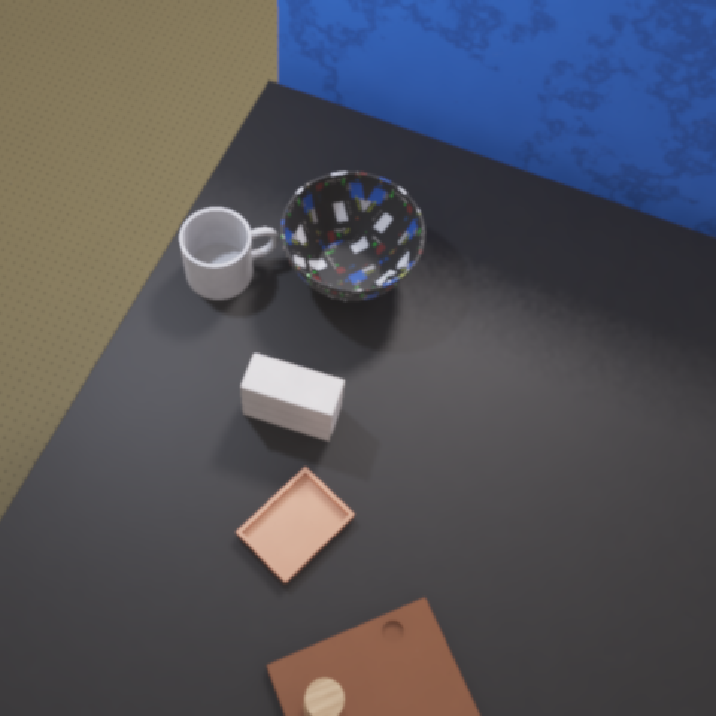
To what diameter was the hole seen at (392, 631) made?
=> Around 2 cm
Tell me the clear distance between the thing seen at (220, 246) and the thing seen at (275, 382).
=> Around 12 cm
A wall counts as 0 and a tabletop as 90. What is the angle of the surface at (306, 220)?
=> Around 29 deg
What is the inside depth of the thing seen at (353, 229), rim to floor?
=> Around 8 cm
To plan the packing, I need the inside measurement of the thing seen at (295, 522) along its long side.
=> Around 10 cm
